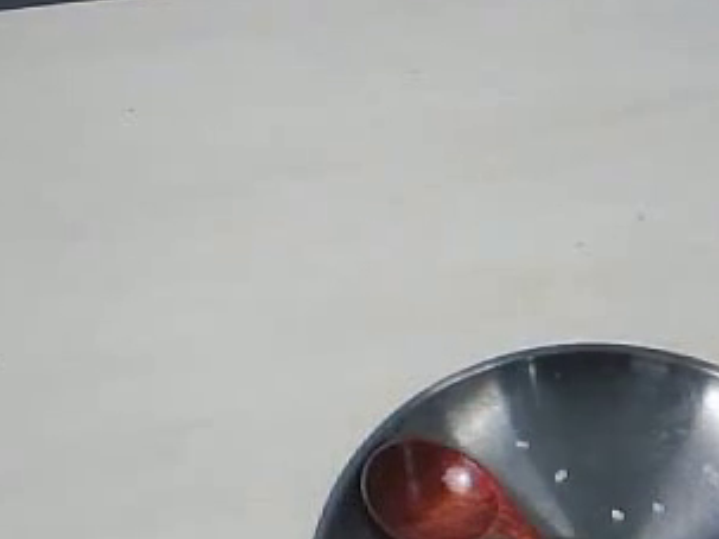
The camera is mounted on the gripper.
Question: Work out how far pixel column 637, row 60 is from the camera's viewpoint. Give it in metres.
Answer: It's roughly 0.622 metres from the lens.

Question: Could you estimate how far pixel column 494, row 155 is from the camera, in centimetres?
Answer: Its depth is about 56.9 centimetres.

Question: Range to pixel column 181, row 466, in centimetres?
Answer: Looks like 44.3 centimetres.

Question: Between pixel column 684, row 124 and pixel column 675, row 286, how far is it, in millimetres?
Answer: Close to 119 millimetres.

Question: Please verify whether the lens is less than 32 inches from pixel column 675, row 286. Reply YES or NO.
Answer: YES.

